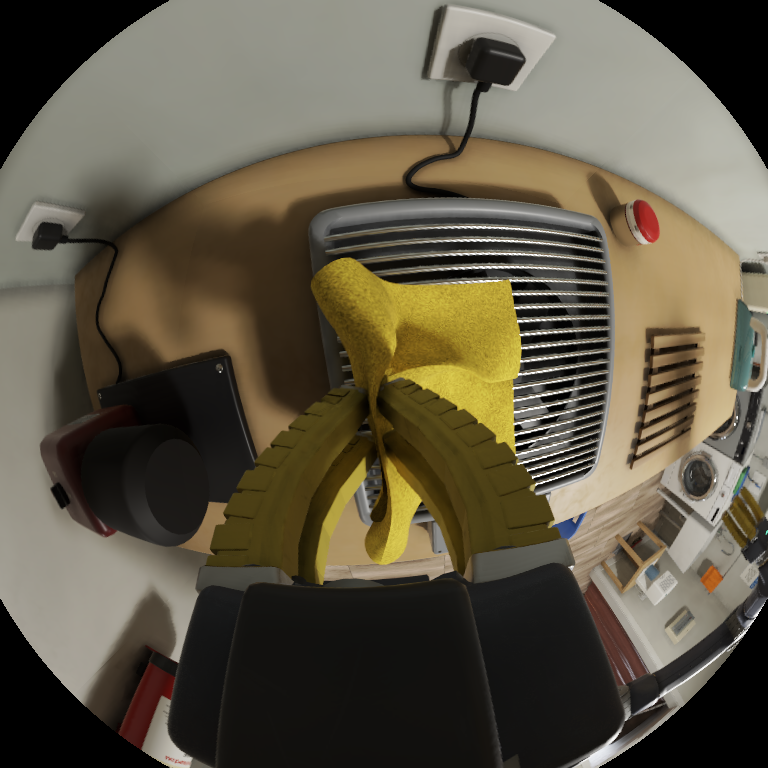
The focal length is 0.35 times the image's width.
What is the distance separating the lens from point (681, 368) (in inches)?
10.42

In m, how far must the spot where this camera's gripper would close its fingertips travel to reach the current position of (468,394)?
0.114

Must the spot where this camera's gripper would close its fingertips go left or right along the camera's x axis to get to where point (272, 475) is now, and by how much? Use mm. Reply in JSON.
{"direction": "left", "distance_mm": 34}

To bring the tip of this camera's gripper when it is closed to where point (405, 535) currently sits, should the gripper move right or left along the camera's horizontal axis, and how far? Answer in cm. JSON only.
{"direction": "right", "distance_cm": 1.9}

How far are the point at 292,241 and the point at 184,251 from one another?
0.490 feet

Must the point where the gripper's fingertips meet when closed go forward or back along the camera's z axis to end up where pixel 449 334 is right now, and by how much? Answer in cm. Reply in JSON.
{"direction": "forward", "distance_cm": 5.6}

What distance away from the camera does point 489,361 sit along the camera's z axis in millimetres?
202

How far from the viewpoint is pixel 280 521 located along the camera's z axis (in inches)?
2.58

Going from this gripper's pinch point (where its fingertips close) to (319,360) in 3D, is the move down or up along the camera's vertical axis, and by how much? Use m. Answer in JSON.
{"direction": "up", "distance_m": 0.044}

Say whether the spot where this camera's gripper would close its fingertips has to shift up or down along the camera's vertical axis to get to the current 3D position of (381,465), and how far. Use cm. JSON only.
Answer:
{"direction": "down", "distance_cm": 2.5}

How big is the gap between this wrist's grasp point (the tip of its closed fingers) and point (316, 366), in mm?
148

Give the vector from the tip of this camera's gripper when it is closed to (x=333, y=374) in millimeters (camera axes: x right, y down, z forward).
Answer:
(-39, -28, 78)

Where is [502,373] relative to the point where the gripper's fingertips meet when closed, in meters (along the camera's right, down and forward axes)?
(0.103, -0.029, 0.061)

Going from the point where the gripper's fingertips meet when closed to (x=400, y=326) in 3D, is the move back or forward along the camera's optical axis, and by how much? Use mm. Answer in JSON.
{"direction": "forward", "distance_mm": 45}

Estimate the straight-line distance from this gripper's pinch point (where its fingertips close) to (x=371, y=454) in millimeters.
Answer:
19

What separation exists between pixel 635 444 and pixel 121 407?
2.695ft

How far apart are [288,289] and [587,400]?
378 millimetres

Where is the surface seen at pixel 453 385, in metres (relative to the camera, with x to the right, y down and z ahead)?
(0.059, 0.001, 0.219)

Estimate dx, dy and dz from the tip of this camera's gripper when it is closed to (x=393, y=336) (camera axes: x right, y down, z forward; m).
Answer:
(0.009, -0.045, -0.008)

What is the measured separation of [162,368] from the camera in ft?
0.874
